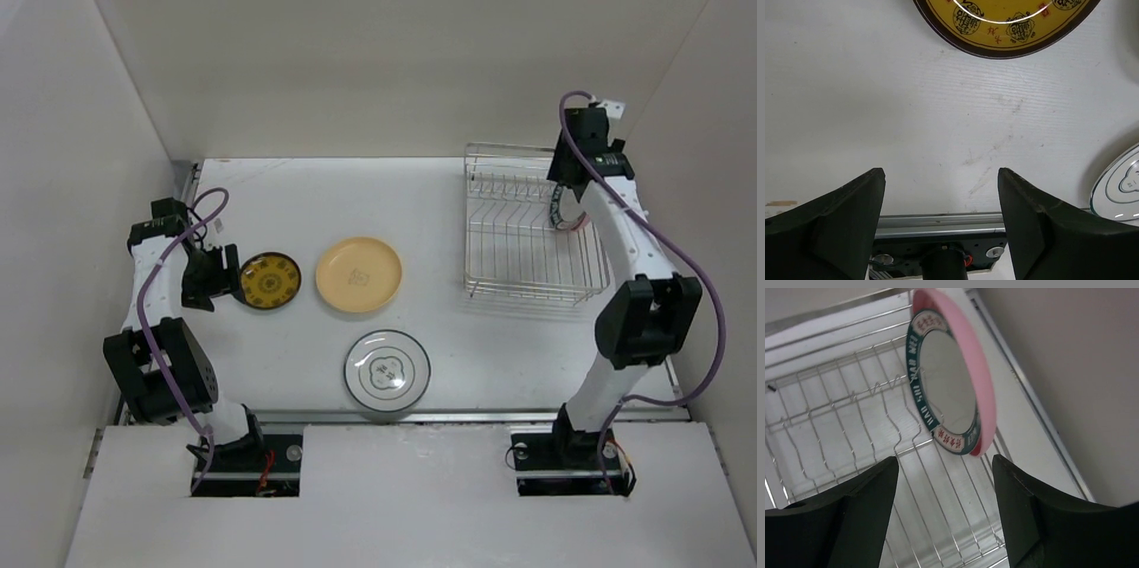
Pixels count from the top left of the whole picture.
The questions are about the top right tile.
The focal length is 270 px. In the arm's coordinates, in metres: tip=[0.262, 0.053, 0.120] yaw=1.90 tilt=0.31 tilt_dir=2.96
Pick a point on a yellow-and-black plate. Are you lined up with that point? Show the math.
Yellow-and-black plate: pixel (1009, 10)
Spot straight below the gripper: (923, 91)
Offset right in the picture ≈ 0.067 m
Offset up in the picture ≈ 0.065 m
Picture right, in the arm's axes = (cos(yaw), sin(yaw)) = (cos(1.90), sin(1.90)) = (-0.323, 0.946)
Picture up, in the arm's axes = (-sin(yaw), cos(yaw)) = (-0.946, -0.323)
Move = offset right · picture right + offset up · picture up = 0.067 · (-0.323, 0.946) + 0.065 · (-0.946, -0.323) = (-0.083, 0.042) m
Target = tip + move = (0.262, 0.053) + (-0.083, 0.042) = (0.179, 0.095) m
Length of the move = √((-0.083)² + 0.042²) = 0.093 m
Lined up (within 0.02 m)? 0.093 ≥ 0.02, so no
